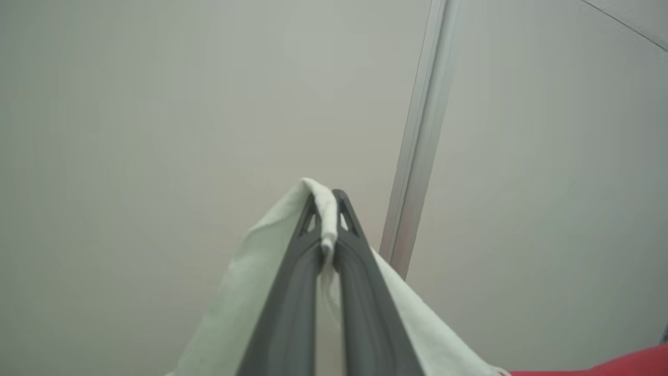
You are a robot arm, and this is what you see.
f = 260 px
Can you tell how far the spot at pixel (579, 187) is from the camera?
(a) 92 centimetres
(b) 31 centimetres
(c) 18 centimetres
(d) 53 centimetres
(d) 53 centimetres
How far from the camera would you say the spot at pixel (92, 62) is?
(a) 19 centimetres
(b) 32 centimetres
(b) 32 centimetres
At what distance from the camera does the spot at pixel (366, 115) appear?
(a) 24 centimetres
(b) 13 centimetres
(c) 79 centimetres
(d) 43 centimetres
(d) 43 centimetres
closer one? the spot at pixel (604, 292) / the spot at pixel (273, 54)
(a) the spot at pixel (604, 292)
(b) the spot at pixel (273, 54)
(b) the spot at pixel (273, 54)
How far from the camera would you say the spot at pixel (325, 57) is?
(a) 40 centimetres
(b) 19 centimetres
(a) 40 centimetres
Less than 20 centimetres between the lens and the spot at pixel (138, 244)?
(a) Yes
(b) No
(b) No
